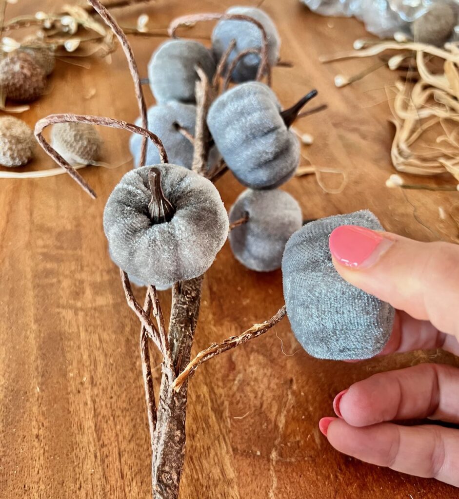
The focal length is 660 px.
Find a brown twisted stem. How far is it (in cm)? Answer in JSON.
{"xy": [90, 122], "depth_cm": 19.5}
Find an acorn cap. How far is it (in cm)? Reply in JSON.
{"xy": [77, 143], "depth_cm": 27.5}
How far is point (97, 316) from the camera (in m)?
0.241
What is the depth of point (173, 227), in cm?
18.5
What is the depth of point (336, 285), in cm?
19.2
